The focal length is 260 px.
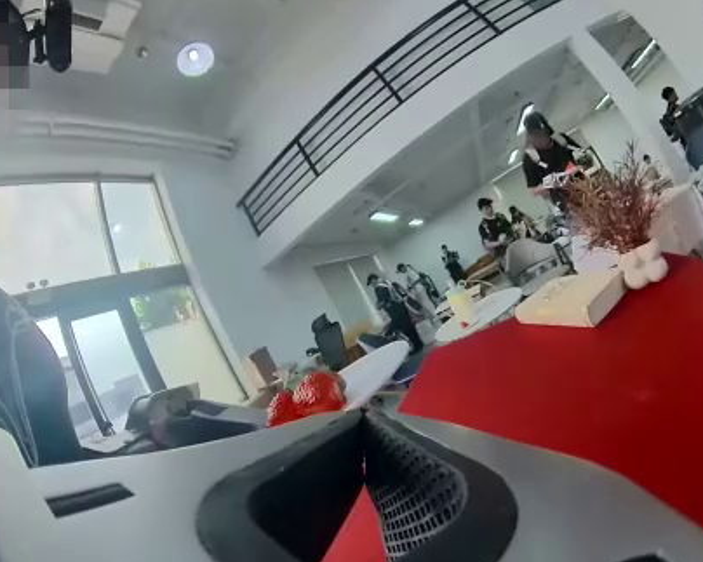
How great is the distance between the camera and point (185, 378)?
2783 mm

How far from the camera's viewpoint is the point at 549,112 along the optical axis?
11.055 feet

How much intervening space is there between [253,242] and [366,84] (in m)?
2.870

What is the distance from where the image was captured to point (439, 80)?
2481mm

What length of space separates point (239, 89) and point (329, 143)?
1.963 m

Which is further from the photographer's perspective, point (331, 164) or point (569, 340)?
point (331, 164)

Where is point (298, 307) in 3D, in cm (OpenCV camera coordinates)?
(-86.8, 42.4, 425.0)

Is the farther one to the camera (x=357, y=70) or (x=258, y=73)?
(x=258, y=73)

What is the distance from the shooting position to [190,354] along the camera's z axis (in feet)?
9.751

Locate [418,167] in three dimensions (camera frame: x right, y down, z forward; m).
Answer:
(1.027, -1.769, 3.840)

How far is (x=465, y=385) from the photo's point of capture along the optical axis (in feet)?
1.582

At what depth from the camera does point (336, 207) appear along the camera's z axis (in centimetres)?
354.2

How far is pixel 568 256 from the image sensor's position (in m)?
1.663

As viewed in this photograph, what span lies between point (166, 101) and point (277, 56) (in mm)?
1887

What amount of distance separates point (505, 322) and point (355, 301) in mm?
4692

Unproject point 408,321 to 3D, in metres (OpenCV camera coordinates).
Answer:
(0.945, 0.672, 4.307)

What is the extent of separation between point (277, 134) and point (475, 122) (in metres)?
2.879

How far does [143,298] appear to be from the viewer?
9.221ft

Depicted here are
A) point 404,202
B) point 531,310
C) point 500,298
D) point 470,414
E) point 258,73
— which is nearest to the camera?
point 470,414

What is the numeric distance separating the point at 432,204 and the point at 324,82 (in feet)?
11.057

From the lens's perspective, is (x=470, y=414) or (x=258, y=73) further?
(x=258, y=73)

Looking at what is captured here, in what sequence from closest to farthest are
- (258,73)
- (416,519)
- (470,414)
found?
(416,519)
(470,414)
(258,73)

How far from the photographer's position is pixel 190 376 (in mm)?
2835
